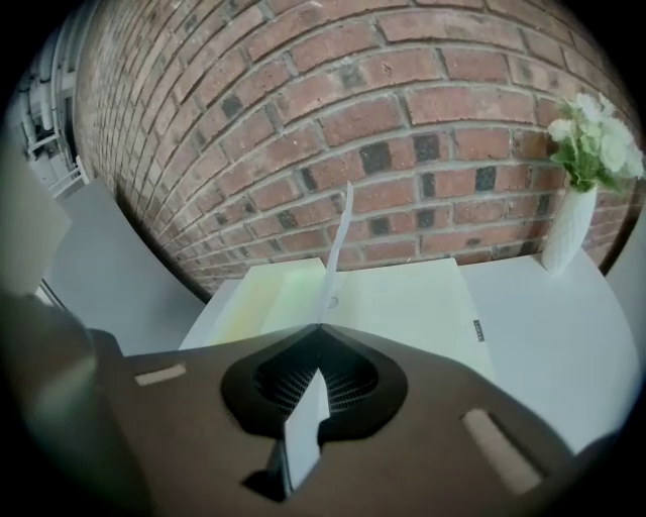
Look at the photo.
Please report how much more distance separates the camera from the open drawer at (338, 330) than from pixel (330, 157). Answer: No open drawer visible
